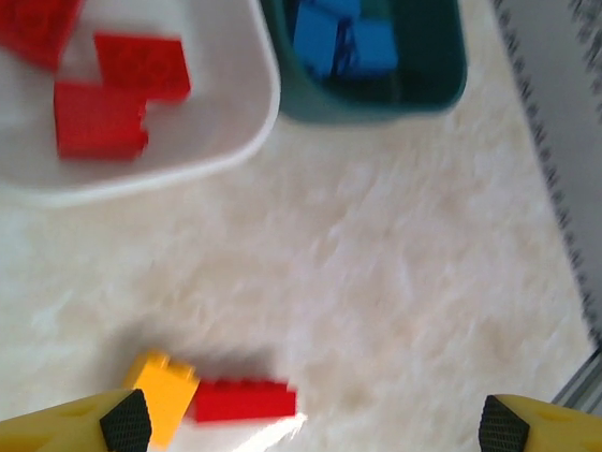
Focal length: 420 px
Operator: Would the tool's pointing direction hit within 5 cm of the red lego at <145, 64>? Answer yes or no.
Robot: No.
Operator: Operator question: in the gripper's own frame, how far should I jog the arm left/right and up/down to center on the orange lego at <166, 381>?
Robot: Left: 7.9 cm / down: 8.6 cm.
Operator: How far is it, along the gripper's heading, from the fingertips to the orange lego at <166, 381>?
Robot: 10.4 cm.
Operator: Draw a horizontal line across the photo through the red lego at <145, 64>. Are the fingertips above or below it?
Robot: Below.
